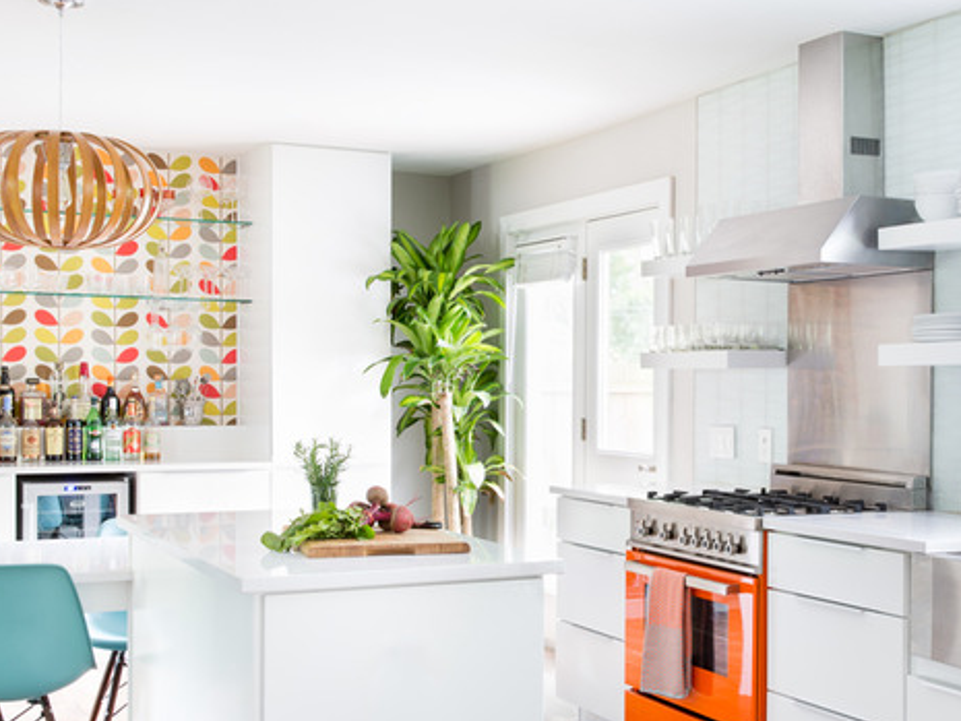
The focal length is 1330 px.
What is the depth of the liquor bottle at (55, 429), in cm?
638.3
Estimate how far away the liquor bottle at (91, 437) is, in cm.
649.6
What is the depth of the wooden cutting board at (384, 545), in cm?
302.0
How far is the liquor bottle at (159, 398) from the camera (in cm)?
691.0
